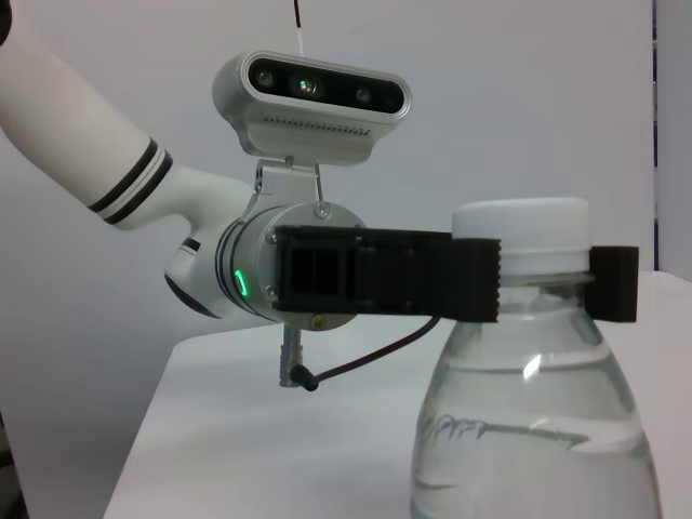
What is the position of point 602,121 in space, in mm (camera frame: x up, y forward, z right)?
(161, 763, 288)

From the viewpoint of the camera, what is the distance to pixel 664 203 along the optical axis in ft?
2.551

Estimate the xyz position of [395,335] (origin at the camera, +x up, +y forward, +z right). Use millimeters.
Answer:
(-80, 699, 45)

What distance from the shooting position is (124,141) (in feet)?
1.193

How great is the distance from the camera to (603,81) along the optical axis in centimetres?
75.1

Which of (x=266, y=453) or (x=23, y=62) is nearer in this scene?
(x=23, y=62)

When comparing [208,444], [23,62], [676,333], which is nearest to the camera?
[23,62]

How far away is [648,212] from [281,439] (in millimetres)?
539

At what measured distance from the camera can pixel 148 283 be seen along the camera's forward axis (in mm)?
755

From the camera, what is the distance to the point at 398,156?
0.756 m

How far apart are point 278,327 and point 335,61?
30.9 cm

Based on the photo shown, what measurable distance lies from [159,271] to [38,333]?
0.505 ft

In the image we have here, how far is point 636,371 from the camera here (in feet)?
1.837

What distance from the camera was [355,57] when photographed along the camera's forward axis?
725mm

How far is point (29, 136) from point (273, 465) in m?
0.269

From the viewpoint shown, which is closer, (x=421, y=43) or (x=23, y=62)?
(x=23, y=62)

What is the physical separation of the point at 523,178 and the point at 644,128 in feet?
0.490

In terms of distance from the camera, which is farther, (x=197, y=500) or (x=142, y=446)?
(x=142, y=446)

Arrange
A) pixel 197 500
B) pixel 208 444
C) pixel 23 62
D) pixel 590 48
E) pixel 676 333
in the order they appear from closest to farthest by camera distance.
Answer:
pixel 23 62 → pixel 197 500 → pixel 208 444 → pixel 676 333 → pixel 590 48

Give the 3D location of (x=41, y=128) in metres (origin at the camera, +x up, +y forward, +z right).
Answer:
(0.070, 0.348, -0.164)

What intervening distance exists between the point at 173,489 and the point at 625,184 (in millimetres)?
608

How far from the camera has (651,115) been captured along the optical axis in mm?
767

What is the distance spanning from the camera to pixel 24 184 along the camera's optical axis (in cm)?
71.1
